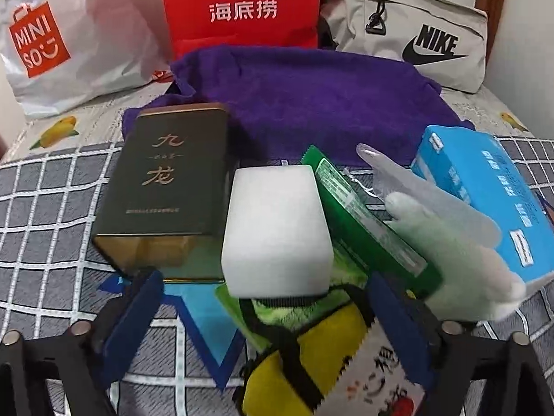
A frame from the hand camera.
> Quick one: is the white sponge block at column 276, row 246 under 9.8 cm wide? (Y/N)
Y
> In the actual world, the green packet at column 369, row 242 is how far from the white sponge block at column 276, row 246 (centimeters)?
approx. 6.8 cm
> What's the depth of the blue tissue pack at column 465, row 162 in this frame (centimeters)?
approx. 17.5 cm
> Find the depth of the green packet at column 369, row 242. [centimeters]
approx. 15.8 cm
